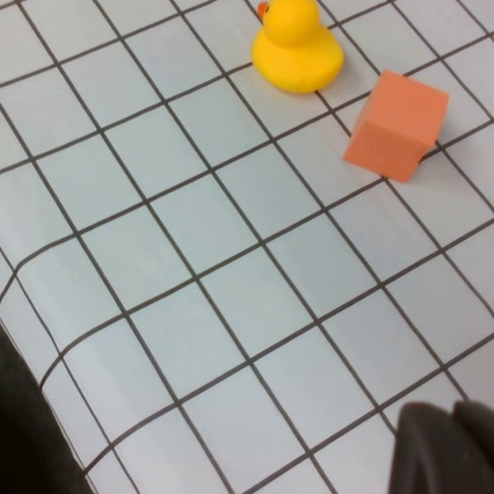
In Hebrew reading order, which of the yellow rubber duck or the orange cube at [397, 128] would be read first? the orange cube
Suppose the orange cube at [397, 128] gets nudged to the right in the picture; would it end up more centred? no
